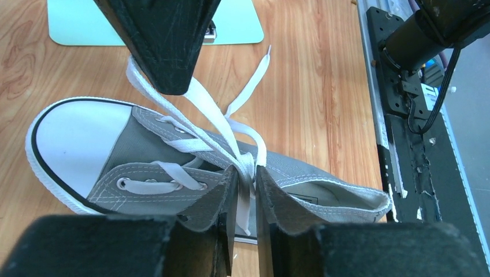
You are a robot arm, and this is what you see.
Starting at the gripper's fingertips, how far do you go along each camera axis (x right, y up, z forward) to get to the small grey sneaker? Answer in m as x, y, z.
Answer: (-0.080, 0.005, 0.013)
